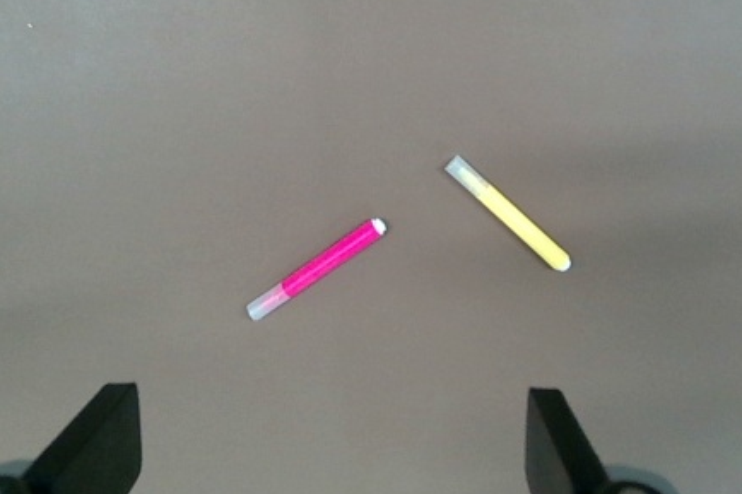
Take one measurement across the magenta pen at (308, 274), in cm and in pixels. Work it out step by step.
Physical size ≈ 13.7 cm
Edge pixels: (249, 316), (384, 222)
Apparent size = √((384 - 249)² + (316 - 222)²) = 165 px
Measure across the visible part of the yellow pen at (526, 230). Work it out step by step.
Physical size ≈ 13.3 cm
Edge pixels: (450, 161), (568, 268)
Apparent size = √((568 - 450)² + (268 - 161)²) = 159 px
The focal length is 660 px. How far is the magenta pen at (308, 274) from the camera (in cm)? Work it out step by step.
Distance from the camera = focal length × physical size / apparent size = 660 × 13.7 / 165 = 54.8 cm
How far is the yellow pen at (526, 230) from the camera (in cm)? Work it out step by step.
Distance from the camera = focal length × physical size / apparent size = 660 × 13.3 / 159 = 55.2 cm
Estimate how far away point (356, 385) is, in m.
0.567
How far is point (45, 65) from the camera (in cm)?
51.1
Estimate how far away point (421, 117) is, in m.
0.529
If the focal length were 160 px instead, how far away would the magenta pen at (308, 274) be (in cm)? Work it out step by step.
Distance from the camera = focal length × physical size / apparent size = 160 × 13.7 / 165 = 13.3 cm
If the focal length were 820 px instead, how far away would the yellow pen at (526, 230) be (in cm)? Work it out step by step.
Distance from the camera = focal length × physical size / apparent size = 820 × 13.3 / 159 = 68.6 cm
